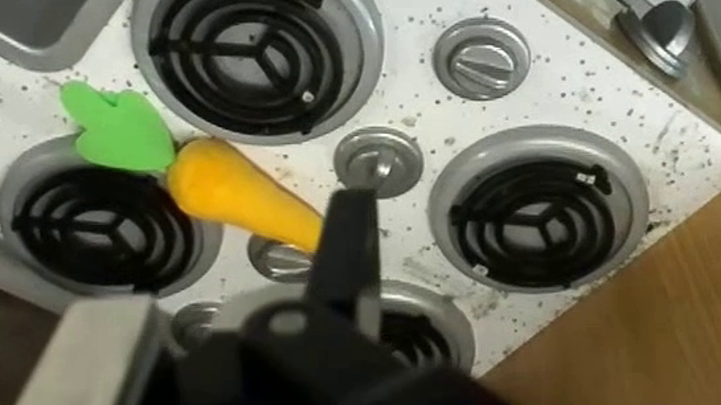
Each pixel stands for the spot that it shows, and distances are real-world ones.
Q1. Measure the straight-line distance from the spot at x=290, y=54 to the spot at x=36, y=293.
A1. The distance is about 27.3 cm.

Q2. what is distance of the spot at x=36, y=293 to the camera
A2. Roughly 68.0 cm.

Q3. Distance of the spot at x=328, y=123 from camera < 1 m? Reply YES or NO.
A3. YES

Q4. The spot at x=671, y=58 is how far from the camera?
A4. Looks like 54.2 cm.

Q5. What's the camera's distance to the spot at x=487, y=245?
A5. 60.7 cm from the camera.

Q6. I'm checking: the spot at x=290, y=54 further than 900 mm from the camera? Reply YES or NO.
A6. NO

